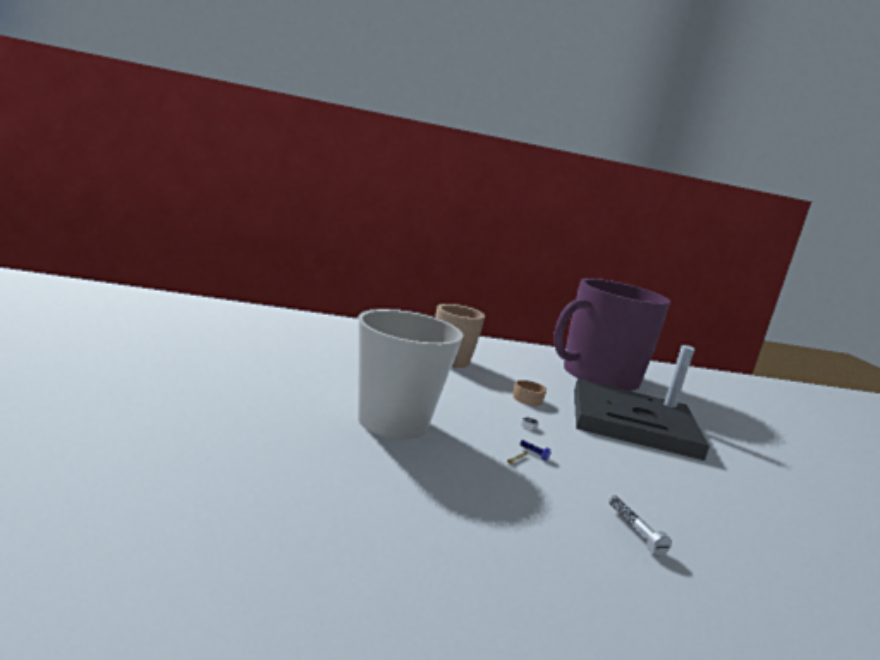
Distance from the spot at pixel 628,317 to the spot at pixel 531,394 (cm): 15.2 centimetres
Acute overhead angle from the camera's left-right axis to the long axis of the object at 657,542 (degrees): 69°
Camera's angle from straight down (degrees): 74°
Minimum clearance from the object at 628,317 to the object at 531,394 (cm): 7.2 centimetres
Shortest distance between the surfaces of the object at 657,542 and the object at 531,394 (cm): 17.3 centimetres
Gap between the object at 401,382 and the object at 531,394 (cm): 11.7 centimetres
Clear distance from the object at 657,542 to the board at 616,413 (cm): 13.1 centimetres
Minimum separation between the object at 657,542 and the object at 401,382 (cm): 14.5 centimetres
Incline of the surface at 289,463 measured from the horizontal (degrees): 0°
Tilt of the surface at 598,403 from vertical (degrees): 90°
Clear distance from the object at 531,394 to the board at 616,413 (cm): 3.1 centimetres
